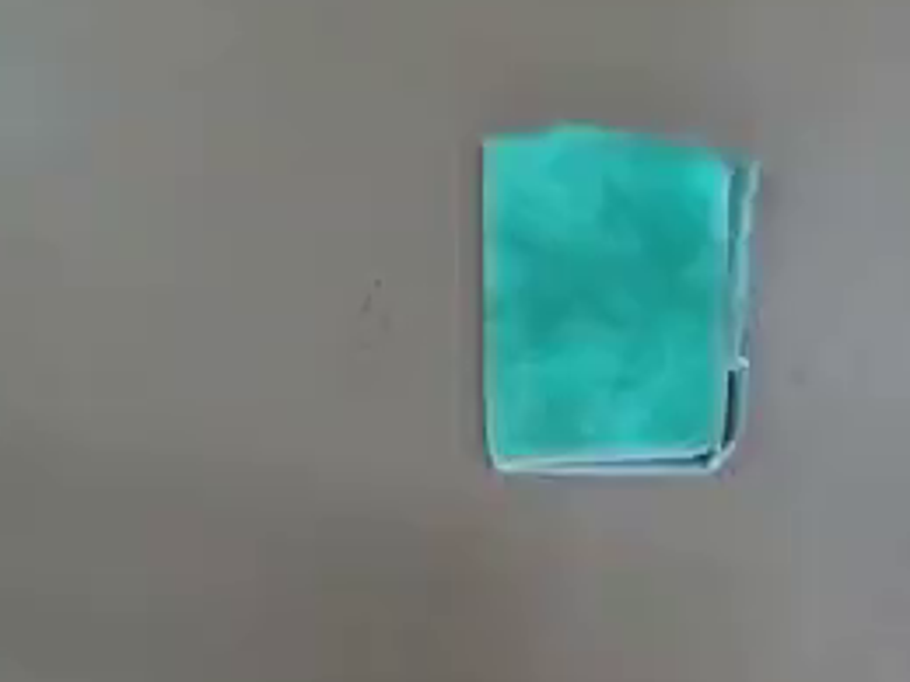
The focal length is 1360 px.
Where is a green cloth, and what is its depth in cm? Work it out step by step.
Position in the image: (617, 232)
Endpoints: (619, 134), (619, 470)
Apparent size = 470 - 134 = 336 px
Physical size ≈ 14.6 cm
Depth = focal length × physical size / apparent size = 1360 × 14.6 / 336 = 59.1 cm
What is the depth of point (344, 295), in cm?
61.4
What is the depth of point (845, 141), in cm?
60.2
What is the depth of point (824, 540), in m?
0.618
